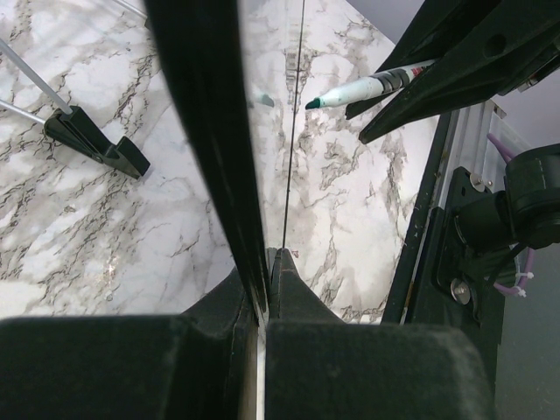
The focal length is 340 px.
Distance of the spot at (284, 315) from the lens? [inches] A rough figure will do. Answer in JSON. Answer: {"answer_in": 3}
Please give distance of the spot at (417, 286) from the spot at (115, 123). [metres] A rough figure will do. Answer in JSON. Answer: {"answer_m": 0.34}
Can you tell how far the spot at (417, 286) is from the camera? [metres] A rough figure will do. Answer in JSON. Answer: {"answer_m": 0.37}
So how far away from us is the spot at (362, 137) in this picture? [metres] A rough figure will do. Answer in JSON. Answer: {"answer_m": 0.20}
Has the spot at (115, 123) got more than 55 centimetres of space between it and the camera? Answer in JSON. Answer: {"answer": false}
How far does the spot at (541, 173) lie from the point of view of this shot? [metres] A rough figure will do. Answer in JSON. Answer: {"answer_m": 0.33}
